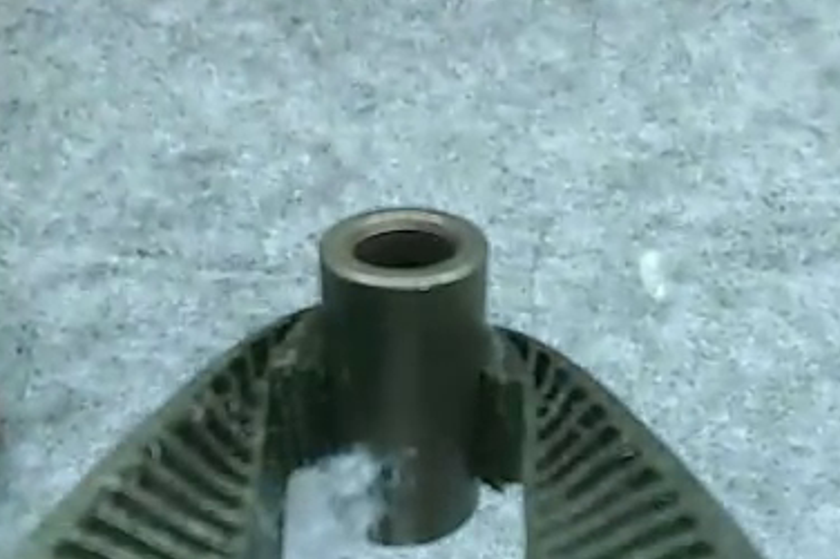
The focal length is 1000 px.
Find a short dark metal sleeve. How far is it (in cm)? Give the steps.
Location: (409, 343)
Endpoints: (395, 211), (432, 540)
Span in pixels = √((432 - 395)² + (540 - 211)²) = 331 px
Physical span ≈ 3.8 cm
Distance = focal length · physical span / span in pixels = 1000 · 3.8 / 331 = 11.5 cm
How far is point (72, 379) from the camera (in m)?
0.18
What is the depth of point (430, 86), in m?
0.20
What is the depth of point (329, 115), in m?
0.20
